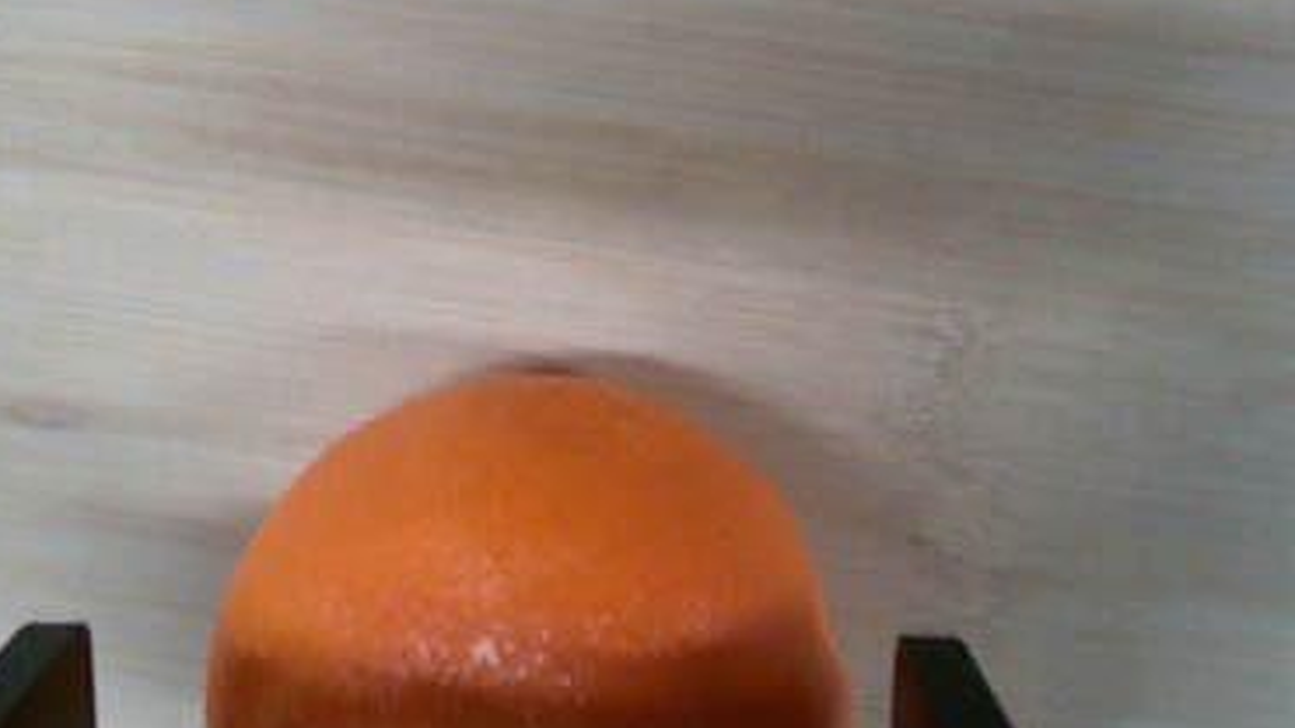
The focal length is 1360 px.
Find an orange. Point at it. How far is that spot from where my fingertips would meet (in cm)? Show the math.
Where the fingertips would meet: at (496, 710), depth ≈ 16.4 cm
Orange: at (526, 698), depth ≈ 13.8 cm
Forward = object depth − fingertip depth = 13.8 − 16.4 = -2.6 cm
Right of the fingertips ≈ 0.5 cm
Down from the fingertips ≈ -1.1 cm
Straight-line distance = √(forward² + right² + down²) = √((-2.6)² + 0.5² + (-1.1)²) = 2.9 cm
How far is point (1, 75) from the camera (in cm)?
17.8
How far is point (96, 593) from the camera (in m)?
0.20
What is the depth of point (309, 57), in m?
0.17
